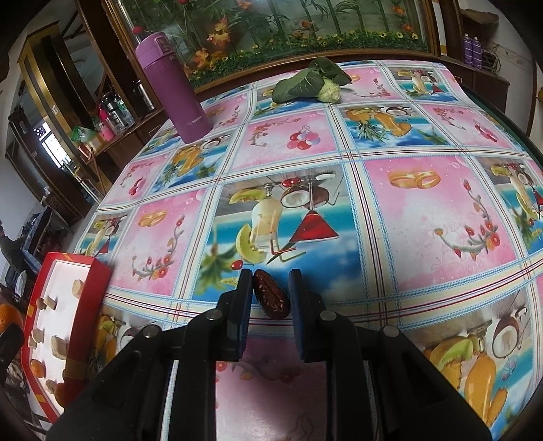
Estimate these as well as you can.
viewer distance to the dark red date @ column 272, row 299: 11.6 centimeters
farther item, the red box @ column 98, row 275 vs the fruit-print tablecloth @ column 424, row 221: the red box
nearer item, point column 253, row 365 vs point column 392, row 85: point column 253, row 365
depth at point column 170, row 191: 25.8 centimeters
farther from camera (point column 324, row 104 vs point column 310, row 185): point column 324, row 104
